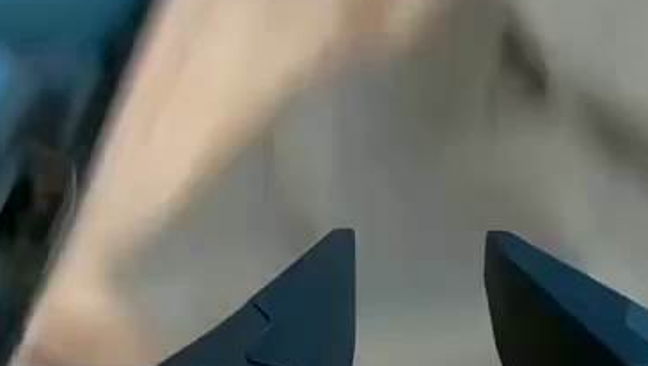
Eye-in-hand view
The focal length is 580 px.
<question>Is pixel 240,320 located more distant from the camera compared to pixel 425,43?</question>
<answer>no</answer>
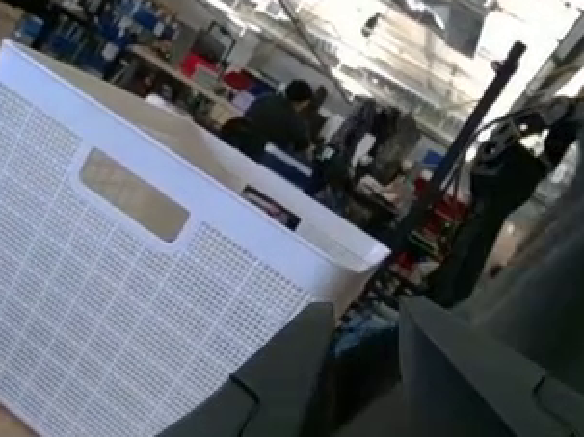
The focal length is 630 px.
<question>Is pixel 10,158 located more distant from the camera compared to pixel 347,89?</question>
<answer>no</answer>
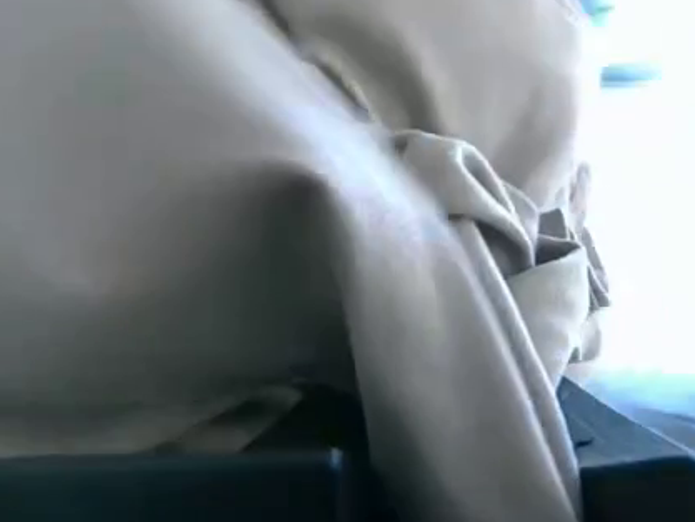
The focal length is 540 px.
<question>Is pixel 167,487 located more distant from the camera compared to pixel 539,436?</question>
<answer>no</answer>
